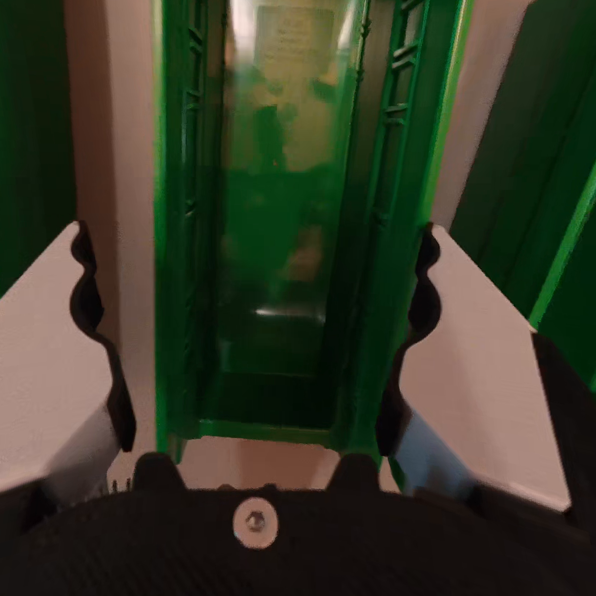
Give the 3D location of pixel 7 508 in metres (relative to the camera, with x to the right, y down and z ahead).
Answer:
(-0.041, 0.028, 0.054)

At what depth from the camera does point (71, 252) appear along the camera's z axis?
9.9cm

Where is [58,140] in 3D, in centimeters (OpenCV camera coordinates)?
(-13.6, -8.9, 19.5)

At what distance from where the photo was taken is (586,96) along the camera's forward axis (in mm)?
158

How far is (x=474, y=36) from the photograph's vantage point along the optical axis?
8.47 inches

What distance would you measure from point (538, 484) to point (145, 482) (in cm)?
5.7

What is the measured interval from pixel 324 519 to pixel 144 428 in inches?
11.42

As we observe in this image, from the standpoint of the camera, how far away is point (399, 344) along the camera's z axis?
16.9cm

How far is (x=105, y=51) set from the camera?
0.650 ft

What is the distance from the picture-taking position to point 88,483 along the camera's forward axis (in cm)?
6.8

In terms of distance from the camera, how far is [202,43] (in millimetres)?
154

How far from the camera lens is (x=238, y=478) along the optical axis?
0.333m

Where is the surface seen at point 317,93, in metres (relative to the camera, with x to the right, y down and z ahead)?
(0.008, -0.113, 0.203)

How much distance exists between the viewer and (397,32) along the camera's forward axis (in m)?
0.158

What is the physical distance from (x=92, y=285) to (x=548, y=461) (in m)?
0.097
